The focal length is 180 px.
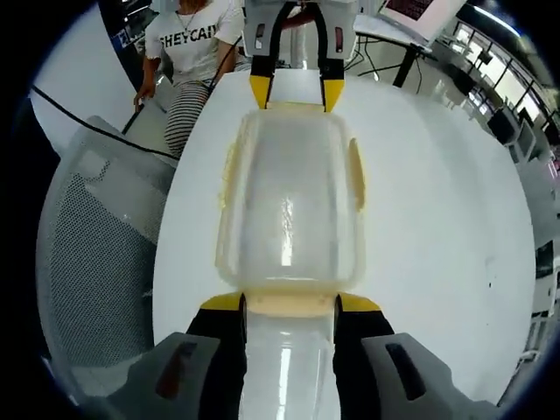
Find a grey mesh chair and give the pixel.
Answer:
(93, 253)

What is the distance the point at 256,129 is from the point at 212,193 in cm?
10.2

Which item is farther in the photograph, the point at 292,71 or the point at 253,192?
the point at 292,71

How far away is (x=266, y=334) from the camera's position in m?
0.176

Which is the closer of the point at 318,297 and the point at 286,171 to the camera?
the point at 318,297

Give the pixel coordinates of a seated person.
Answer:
[193,52]

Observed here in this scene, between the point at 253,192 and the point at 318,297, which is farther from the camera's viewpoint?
the point at 253,192

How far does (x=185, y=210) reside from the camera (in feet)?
0.744

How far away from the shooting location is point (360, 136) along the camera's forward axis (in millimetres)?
269

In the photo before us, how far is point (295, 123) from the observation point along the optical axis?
208 millimetres

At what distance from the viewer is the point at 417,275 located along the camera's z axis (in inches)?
7.66

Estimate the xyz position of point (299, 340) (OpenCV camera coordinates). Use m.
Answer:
(0.015, 0.145, 0.173)

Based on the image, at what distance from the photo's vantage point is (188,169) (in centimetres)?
24.9

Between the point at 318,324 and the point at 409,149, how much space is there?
313 mm

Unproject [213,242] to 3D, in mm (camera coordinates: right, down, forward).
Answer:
(-90, 37, 212)

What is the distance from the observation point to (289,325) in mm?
180

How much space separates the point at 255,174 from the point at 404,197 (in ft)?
0.688

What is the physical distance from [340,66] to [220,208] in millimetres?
211

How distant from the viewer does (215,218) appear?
0.730ft
